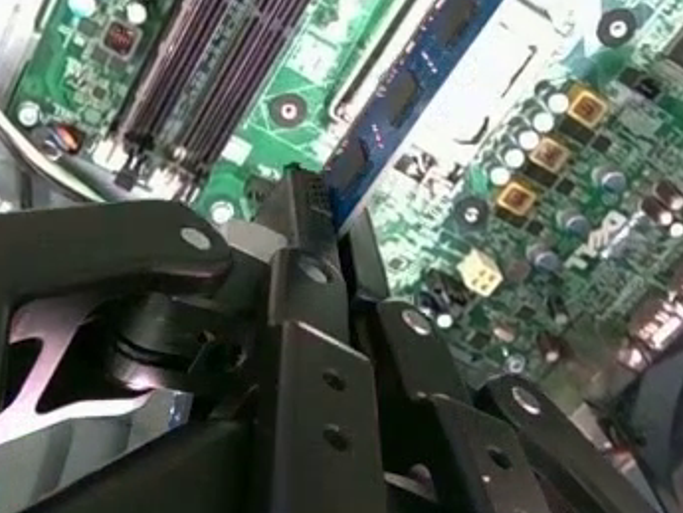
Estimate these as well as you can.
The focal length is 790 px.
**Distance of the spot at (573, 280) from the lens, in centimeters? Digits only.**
30.2

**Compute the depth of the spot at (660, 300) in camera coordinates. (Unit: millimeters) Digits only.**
307

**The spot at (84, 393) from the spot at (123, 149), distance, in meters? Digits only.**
0.156

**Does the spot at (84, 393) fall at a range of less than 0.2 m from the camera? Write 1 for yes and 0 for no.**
1

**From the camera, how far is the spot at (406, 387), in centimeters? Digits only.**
10.8

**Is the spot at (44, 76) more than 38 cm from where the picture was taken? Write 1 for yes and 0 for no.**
0

